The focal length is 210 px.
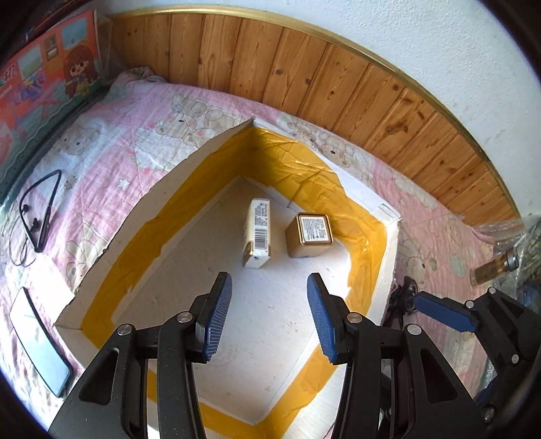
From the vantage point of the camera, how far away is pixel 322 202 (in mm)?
278

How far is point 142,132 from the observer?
32.8 cm

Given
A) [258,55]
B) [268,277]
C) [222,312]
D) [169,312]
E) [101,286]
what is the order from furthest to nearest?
1. [258,55]
2. [268,277]
3. [169,312]
4. [101,286]
5. [222,312]

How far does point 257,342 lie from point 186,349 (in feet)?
0.640

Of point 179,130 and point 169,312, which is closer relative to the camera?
point 169,312

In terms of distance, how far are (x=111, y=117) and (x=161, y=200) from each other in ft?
1.199

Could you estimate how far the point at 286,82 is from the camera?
382mm

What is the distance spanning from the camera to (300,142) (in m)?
0.227

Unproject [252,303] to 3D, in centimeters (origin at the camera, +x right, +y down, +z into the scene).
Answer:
(-1.9, 10.1, 24.9)

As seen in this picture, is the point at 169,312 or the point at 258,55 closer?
the point at 169,312

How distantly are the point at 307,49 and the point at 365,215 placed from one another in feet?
1.133

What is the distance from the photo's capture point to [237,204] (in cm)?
30.6

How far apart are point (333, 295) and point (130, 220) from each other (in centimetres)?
15.9

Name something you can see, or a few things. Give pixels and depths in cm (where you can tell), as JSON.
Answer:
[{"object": "long white-and-gold barcode box", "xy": [258, 233], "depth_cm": 23.6}, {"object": "cartoon-print box", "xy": [44, 78]}, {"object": "square gold tin", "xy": [309, 236], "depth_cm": 25.4}, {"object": "open white carton", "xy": [162, 189], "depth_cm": 17.1}, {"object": "phone", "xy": [41, 341]}]

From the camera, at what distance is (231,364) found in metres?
0.207

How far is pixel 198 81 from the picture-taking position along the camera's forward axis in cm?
41.9

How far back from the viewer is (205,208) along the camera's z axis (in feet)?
0.909

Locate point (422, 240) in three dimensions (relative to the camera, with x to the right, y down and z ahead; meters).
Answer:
(0.358, 0.039, 0.384)
